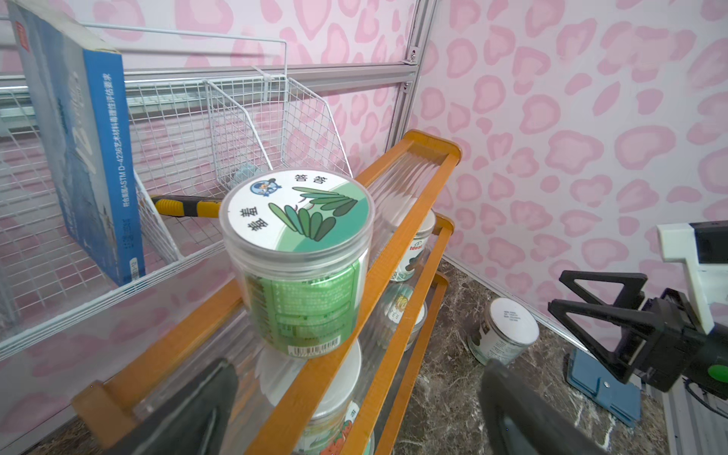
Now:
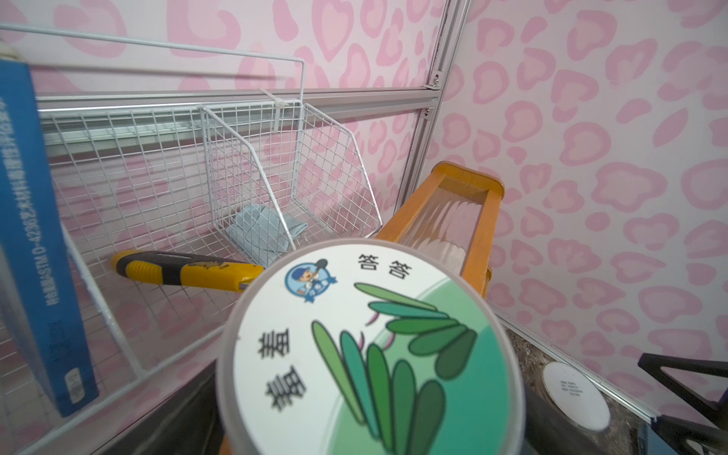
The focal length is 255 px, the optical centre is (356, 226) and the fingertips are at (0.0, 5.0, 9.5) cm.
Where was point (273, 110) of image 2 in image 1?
[262, 84]
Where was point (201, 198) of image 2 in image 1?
[207, 158]
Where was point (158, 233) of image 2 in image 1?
[175, 185]
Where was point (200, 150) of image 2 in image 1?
[205, 117]
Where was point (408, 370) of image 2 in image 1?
[319, 215]
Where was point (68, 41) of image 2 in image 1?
[105, 31]
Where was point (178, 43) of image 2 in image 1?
[184, 30]
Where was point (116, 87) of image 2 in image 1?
[139, 65]
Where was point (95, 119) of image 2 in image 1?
[130, 90]
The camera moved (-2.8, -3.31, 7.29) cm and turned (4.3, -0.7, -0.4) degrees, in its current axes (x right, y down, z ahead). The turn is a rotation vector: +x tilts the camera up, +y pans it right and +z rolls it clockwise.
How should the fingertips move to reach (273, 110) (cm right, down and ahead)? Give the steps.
Match in image 1: (262, 84)
Lens distortion: small
Corrected for the turn = (262, 84) rotated by (-4.3, 0.7, 0.4) degrees = (270, 108)
Parallax in x = 270 − 273 = -3 px, too small to triangulate
Estimated depth ≈ 25.9 cm
Right of the camera ≈ -8.4 cm
Down from the camera ≈ -11.0 cm
Offset = (right, down, depth) − fingertips = (-8.4, -11.0, 25.9) − (0.0, 5.0, 9.5) = (-8.4, -16.0, 16.4) cm
Between the fingers? no
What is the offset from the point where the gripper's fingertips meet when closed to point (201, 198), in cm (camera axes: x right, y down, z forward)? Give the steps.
Match in image 1: (207, 158)
Lens distortion: small, but non-square pixels can throw off triangulation
Estimated depth ≈ 27.9 cm
Right of the camera ≈ -16.9 cm
Down from the camera ≈ -2.9 cm
Offset = (right, down, depth) − fingertips = (-16.9, -2.9, 27.9) − (0.0, 5.0, 9.5) = (-16.9, -7.9, 18.4) cm
Between the fingers? no
